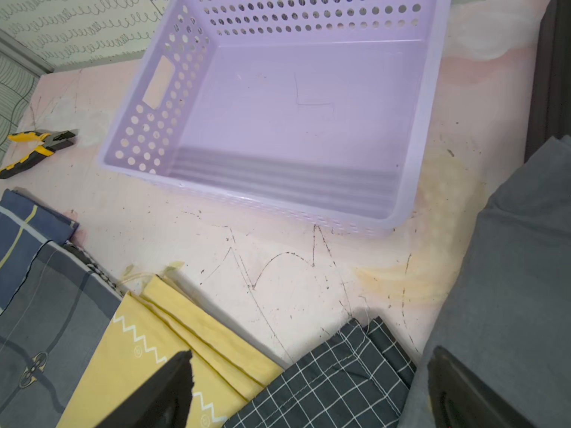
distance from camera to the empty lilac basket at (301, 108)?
The depth is 32.5 cm.
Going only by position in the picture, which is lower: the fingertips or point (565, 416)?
Point (565, 416) is lower in the picture.
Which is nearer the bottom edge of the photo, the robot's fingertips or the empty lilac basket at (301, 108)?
The robot's fingertips are nearer the bottom of the photo than the empty lilac basket at (301, 108).
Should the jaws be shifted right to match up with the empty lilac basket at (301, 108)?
No.
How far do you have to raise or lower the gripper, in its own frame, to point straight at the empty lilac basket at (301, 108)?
Target offset 6.3 cm up.
